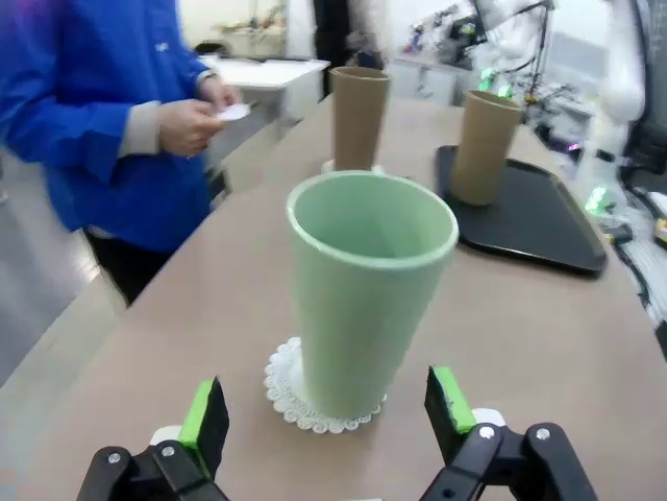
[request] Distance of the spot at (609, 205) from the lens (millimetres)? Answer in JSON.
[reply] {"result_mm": 823}
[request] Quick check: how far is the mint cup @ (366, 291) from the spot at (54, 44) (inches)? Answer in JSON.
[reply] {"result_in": 22.9}
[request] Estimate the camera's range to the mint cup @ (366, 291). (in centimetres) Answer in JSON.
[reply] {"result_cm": 17.0}
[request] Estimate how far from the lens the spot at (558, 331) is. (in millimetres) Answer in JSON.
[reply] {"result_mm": 352}
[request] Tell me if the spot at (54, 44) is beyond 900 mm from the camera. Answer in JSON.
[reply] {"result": false}
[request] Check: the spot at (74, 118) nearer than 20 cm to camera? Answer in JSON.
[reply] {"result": false}
